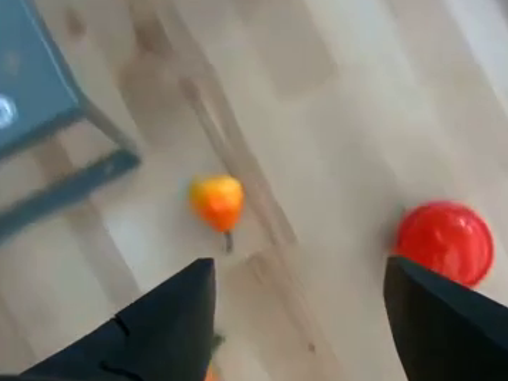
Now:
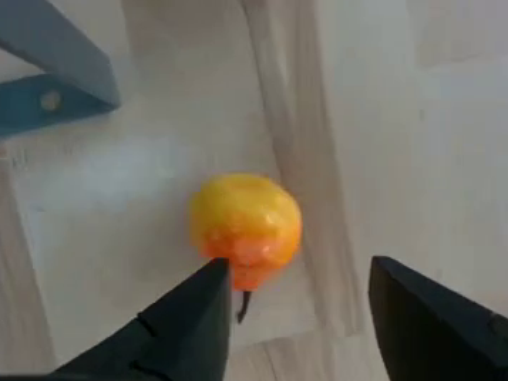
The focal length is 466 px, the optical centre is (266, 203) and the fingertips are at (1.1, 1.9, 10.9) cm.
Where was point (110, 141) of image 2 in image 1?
[142, 180]
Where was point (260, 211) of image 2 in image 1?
[220, 187]
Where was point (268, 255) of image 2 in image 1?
[231, 208]
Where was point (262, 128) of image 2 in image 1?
[213, 153]
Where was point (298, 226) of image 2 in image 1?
[242, 191]
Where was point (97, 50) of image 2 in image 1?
[127, 138]
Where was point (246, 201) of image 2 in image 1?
[212, 184]
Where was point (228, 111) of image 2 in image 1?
[195, 150]
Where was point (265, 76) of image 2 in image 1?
[208, 128]
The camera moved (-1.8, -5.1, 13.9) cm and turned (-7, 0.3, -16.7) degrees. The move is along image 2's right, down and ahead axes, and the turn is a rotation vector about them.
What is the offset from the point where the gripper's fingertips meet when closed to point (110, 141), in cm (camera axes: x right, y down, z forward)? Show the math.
In image 1: (142, 180)
Lens distortion: small
With the camera's turn undone = (142, 180) rotated by (7, -0.3, 16.7) degrees = (158, 87)
Parallax in y = 87 − 141 = -54 px
Pixels from centre = 87 − 203 = -116 px
Depth = (focal length × move down − pixels from centre × move ahead) ÷ parallax = (466 × (-5.1) − (-116) × 13.9) ÷ (-54) = (-2376.6 − (-1612.4)) ÷ (-54) = -764.2 ÷ (-54) = 14.2 cm
Right of the camera = (x − centre x) × depth ÷ focal length = (110 − 266) × 14.2 ÷ 466 = -4.8 cm
Down from the camera = (y − centre y) × depth ÷ focal length = (141 − 203) × 14.2 ÷ 466 = -1.9 cm
From the fingertips = (right, down, depth) − fingertips = (-4.8, -1.9, 14.2) − (1.1, 1.9, 10.9) = (-5.9, -3.8, 3.3) cm
Would closing now pinch that exact spot? no
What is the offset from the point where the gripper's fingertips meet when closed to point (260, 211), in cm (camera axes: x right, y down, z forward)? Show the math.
In image 1: (220, 187)
Lens distortion: small
With the camera's turn undone = (220, 187) rotated by (7, -0.3, 16.7) degrees = (232, 117)
Parallax in y = 117 − 211 = -94 px
Pixels from centre = 117 − 203 = -86 px
Depth = (focal length × move down − pixels from centre × move ahead) ÷ parallax = (466 × (-5.1) − (-86) × 13.9) ÷ (-94) = (-2376.6 − (-1195.4)) ÷ (-94) = -1181.2 ÷ (-94) = 12.6 cm
Right of the camera = (x − centre x) × depth ÷ focal length = (260 − 266) × 12.6 ÷ 466 = -0.2 cm
Down from the camera = (y − centre y) × depth ÷ focal length = (211 − 203) × 12.6 ÷ 466 = 0.2 cm
From the fingertips = (right, down, depth) − fingertips = (-0.2, 0.2, 12.6) − (1.1, 1.9, 10.9) = (-1.3, -1.7, 1.7) cm
Would closing now pinch that exact spot? no
